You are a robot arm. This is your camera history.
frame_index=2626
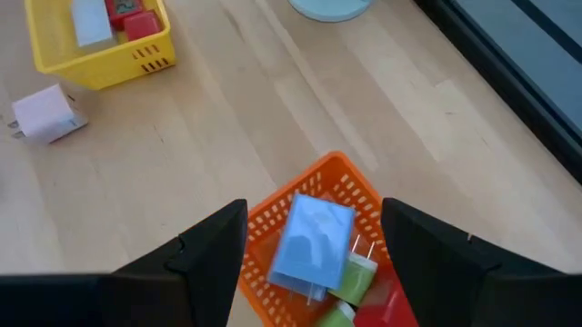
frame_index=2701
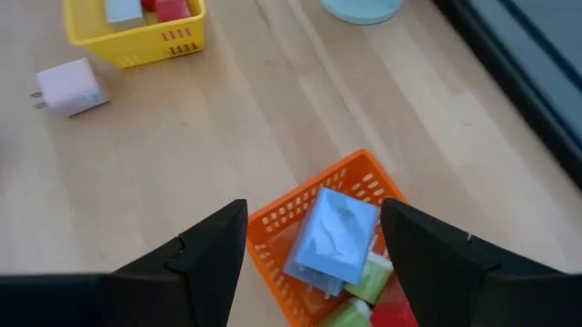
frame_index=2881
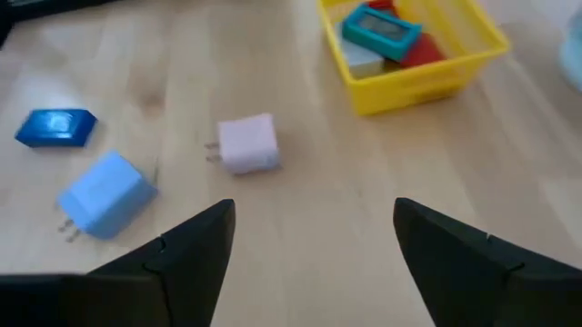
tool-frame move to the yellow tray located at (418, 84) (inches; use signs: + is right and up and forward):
(3.4, 1.3, 5.1)
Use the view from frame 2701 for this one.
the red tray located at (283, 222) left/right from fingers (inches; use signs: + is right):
-0.6
